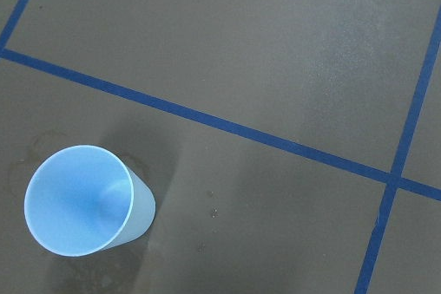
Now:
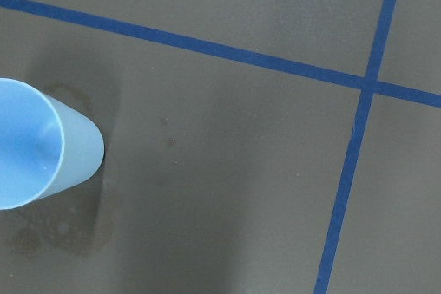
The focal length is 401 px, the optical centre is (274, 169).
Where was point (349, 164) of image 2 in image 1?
[372, 249]
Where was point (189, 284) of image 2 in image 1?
out of view
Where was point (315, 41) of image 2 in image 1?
[348, 138]
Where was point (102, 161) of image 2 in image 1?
[151, 224]
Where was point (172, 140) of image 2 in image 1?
[214, 211]
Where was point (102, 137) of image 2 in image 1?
[154, 202]
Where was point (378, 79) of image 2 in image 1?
[402, 176]
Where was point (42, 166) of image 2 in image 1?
[98, 223]
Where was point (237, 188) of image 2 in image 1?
[267, 261]
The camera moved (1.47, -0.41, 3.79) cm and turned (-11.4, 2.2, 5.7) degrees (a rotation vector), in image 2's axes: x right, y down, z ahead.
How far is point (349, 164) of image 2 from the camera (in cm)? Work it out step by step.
In image 1: (372, 249)
Lens distortion: small
Corrected for the turn = (372, 249) rotated by (11.4, -2.2, -5.7) degrees = (358, 159)
Disparity in x = 358 − 349 = 9 px, too small to triangulate
Estimated depth ≈ 31.9 cm
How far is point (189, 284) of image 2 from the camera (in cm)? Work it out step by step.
In image 1: out of view, so can't triangulate
Estimated depth ≈ 32.0 cm
